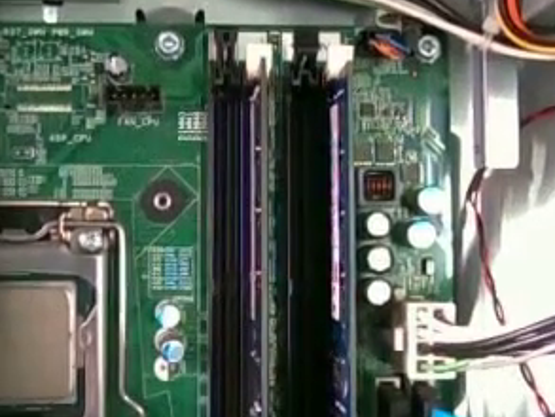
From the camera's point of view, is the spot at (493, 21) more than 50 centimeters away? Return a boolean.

false

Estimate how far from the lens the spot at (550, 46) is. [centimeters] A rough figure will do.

20 centimeters

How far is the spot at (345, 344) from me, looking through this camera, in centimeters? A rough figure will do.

19 centimeters

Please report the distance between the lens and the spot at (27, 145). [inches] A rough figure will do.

8 inches

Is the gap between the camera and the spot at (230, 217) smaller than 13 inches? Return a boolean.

true

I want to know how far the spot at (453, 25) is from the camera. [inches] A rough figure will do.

8 inches

